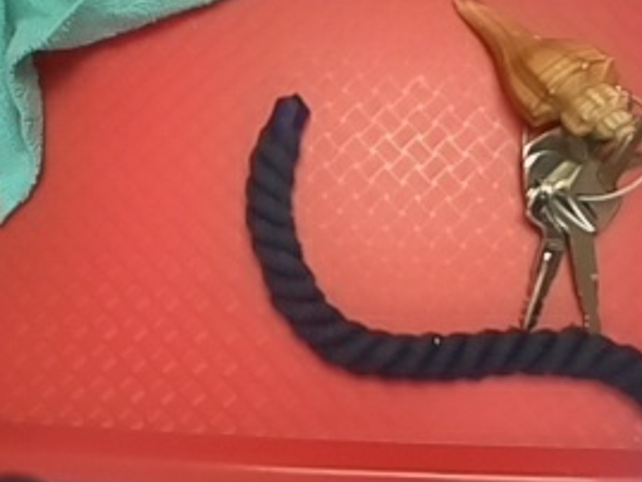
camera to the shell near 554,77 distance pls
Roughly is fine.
26 centimeters.
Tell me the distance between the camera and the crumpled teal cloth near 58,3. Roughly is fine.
30 centimeters.
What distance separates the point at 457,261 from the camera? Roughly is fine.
29 centimeters.
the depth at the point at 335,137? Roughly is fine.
30 centimeters.
